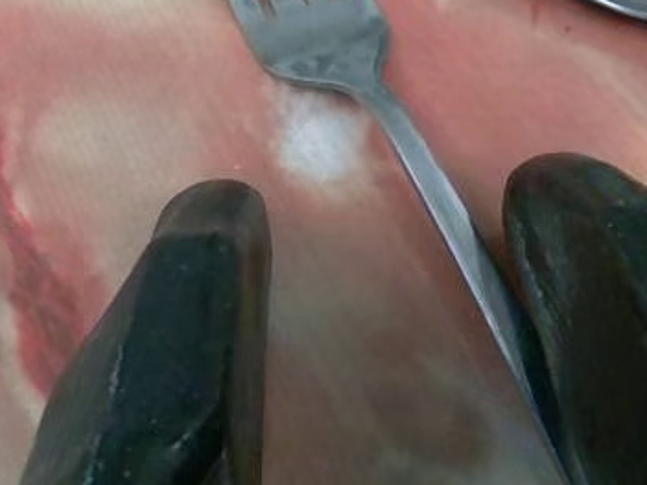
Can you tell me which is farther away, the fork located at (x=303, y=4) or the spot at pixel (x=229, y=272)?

fork located at (x=303, y=4)

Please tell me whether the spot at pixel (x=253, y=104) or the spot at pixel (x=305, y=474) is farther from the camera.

spot at pixel (x=253, y=104)

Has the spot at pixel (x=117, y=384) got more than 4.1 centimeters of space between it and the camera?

yes

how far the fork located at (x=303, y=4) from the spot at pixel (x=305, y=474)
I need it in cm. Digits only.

7.8

